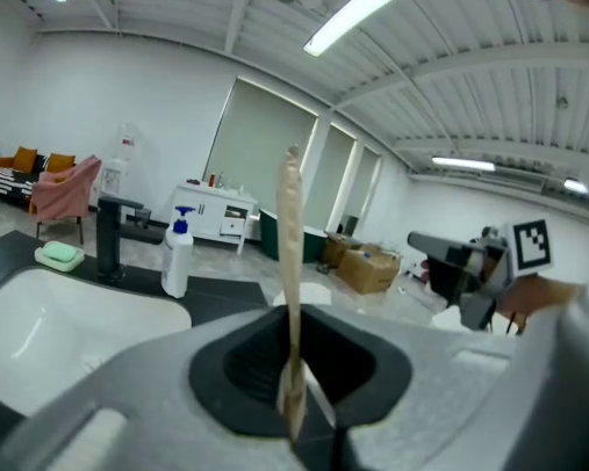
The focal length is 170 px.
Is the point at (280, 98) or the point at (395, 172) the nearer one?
point at (280, 98)

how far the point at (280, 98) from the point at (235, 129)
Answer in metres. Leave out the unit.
0.96

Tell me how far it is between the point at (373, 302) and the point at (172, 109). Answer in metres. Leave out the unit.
3.91

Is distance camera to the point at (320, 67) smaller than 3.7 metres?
yep

